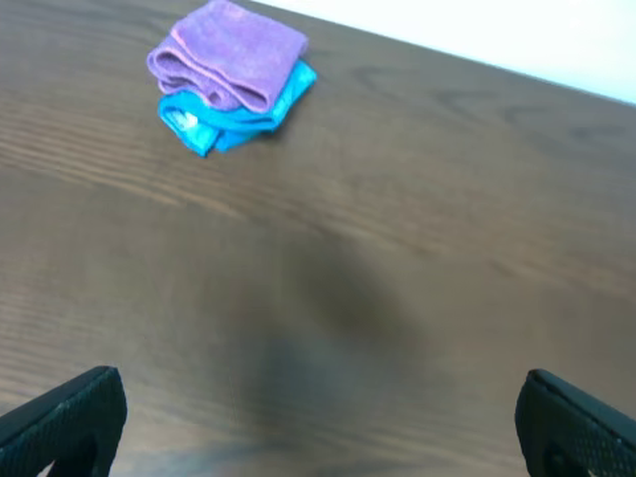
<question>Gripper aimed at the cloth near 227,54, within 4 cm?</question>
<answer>No.</answer>
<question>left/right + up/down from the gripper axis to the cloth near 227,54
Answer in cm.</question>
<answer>Left: 8.4 cm and up: 5.1 cm.</answer>
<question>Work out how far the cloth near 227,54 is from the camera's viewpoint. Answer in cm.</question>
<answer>39.7 cm.</answer>
